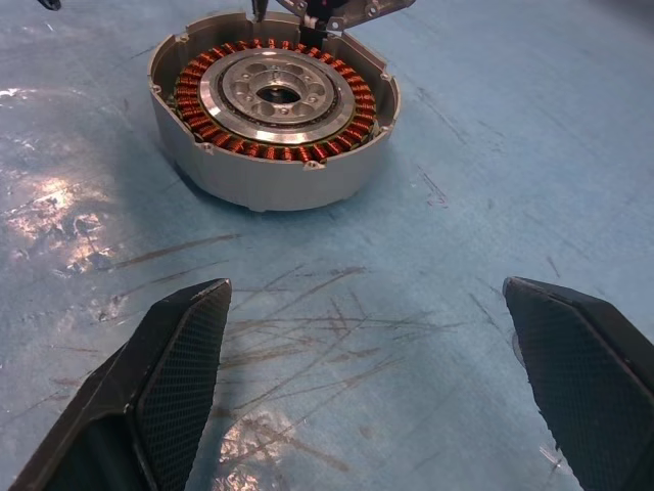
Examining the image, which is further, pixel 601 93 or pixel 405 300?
pixel 601 93

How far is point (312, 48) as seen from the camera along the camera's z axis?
18.2cm

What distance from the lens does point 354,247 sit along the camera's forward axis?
158 millimetres

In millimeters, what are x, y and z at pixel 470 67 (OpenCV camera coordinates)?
(94, -111, 248)

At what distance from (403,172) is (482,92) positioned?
0.094m

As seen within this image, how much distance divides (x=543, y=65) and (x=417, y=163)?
0.151 m

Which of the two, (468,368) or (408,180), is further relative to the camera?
(408,180)

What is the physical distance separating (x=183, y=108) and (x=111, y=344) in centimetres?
8.6

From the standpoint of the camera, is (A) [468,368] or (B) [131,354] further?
(A) [468,368]

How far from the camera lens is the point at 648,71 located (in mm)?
288

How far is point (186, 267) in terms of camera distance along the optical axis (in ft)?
0.461

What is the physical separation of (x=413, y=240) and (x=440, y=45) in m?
0.162

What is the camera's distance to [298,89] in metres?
0.167

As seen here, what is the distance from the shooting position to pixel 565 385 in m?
0.076

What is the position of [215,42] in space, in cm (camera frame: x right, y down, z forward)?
(-4.5, -8.7, 17.2)

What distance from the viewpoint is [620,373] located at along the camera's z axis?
62 mm

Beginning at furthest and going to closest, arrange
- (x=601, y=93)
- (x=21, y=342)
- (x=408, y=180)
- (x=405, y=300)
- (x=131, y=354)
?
1. (x=601, y=93)
2. (x=408, y=180)
3. (x=405, y=300)
4. (x=21, y=342)
5. (x=131, y=354)

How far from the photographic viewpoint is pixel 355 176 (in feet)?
0.489

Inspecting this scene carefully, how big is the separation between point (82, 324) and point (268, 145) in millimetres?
85

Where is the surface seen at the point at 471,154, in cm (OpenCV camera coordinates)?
(7.6, -4.5, 20.0)

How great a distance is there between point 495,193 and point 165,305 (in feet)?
0.528

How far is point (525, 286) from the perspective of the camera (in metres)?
0.091

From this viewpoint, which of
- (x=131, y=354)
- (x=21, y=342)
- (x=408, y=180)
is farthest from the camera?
(x=408, y=180)
